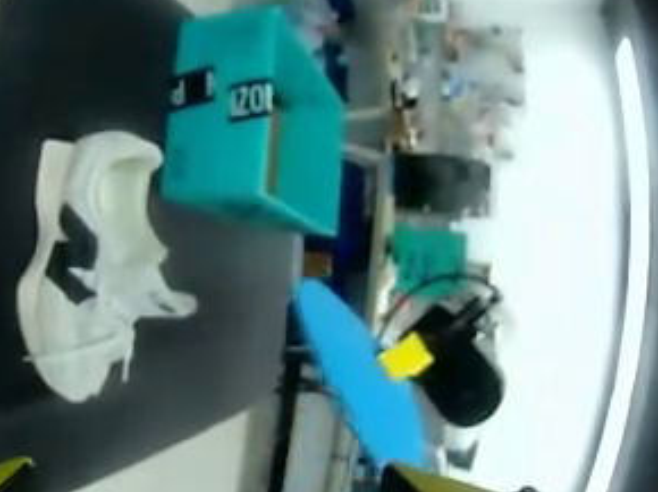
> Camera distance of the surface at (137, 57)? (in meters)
That's 0.56 metres.
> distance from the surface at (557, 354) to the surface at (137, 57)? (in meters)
3.21 metres
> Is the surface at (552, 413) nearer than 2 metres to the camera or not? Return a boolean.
false
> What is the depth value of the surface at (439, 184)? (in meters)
It's 2.89 metres away.
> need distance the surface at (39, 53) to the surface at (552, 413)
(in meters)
That's roughly 3.44 metres.
